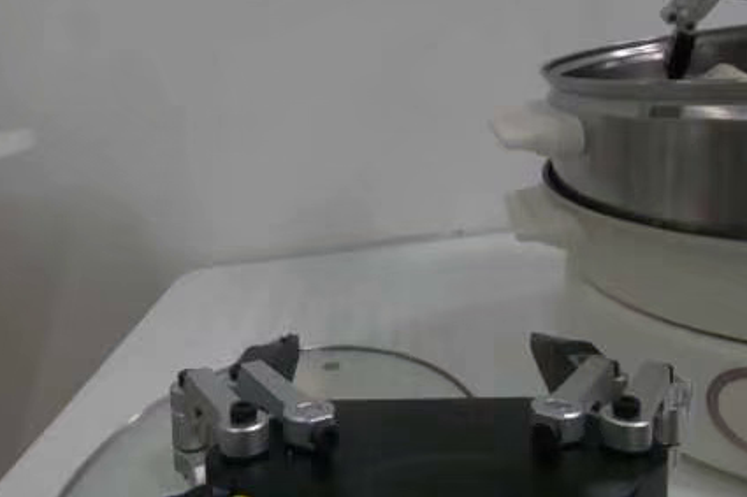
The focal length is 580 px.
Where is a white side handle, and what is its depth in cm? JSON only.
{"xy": [535, 129], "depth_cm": 33.1}
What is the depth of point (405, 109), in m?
0.67
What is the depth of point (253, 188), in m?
0.71
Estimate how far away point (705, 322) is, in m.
0.29
